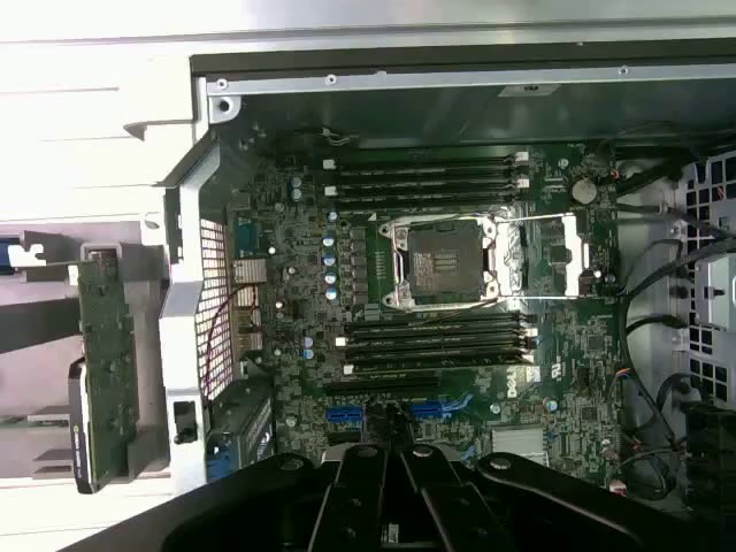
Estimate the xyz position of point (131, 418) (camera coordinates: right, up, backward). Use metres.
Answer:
(-0.181, -0.105, -0.346)

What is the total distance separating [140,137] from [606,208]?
1.101 ft

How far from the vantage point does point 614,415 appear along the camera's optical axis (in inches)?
14.52

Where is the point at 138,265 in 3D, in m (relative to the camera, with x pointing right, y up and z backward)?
(-0.177, 0.013, -0.349)

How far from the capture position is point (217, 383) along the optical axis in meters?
0.29

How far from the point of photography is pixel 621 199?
1.229 ft

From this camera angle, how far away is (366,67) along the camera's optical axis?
0.21m

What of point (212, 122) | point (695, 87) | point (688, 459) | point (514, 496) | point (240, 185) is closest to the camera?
point (514, 496)

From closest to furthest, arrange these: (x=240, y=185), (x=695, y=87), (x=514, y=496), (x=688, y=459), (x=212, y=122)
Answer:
(x=514, y=496)
(x=212, y=122)
(x=695, y=87)
(x=240, y=185)
(x=688, y=459)

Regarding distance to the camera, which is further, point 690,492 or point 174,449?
point 690,492

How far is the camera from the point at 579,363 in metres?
0.37

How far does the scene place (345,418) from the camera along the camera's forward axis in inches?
14.08

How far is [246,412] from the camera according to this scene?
29.0 centimetres

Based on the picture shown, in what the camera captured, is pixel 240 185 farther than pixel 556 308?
No

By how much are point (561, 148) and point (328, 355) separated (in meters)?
0.25

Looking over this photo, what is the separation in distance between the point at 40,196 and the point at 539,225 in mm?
407

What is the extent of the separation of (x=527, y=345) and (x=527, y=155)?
0.479 feet

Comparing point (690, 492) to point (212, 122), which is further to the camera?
point (690, 492)

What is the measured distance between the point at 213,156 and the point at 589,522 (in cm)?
20.8

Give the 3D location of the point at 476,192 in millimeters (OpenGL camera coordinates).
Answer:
(86, 70, -356)

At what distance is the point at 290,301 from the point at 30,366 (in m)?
0.22

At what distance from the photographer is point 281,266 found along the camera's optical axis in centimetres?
35.6

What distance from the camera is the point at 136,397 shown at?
0.35 meters
